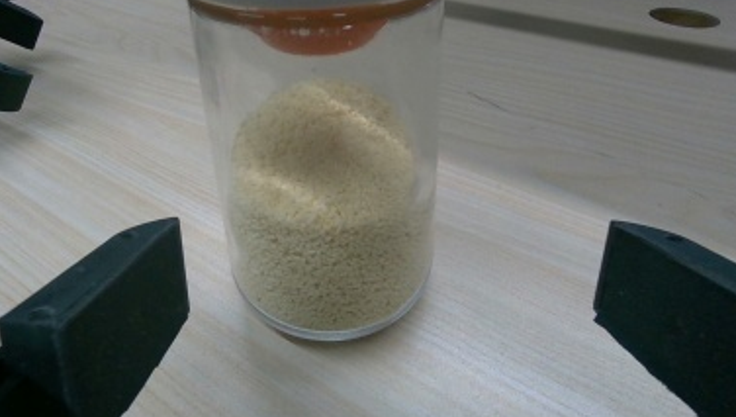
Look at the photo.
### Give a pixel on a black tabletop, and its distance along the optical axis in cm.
not in the image

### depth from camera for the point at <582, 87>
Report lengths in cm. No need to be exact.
34 centimetres

